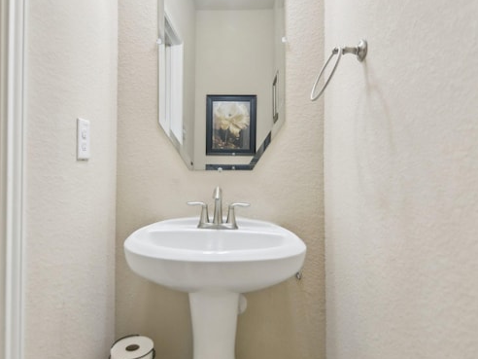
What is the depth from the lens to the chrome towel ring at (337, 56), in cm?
77.6
